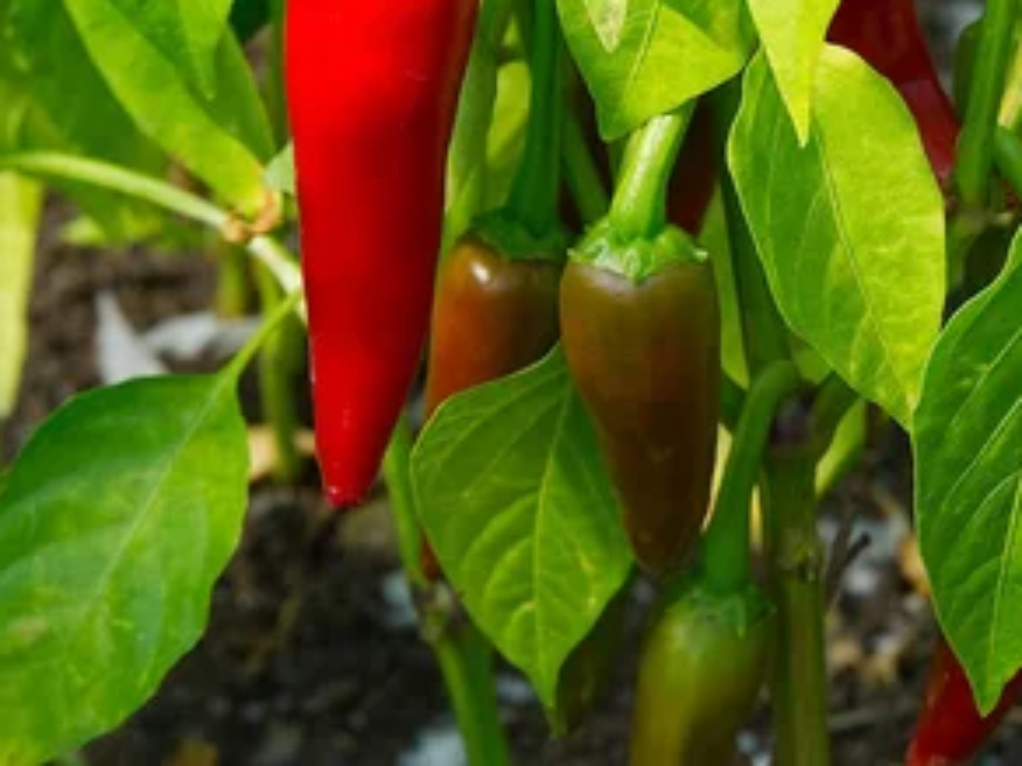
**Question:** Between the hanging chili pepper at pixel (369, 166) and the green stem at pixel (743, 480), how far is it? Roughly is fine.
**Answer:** 10 centimetres

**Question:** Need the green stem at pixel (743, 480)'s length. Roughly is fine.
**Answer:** 4 centimetres

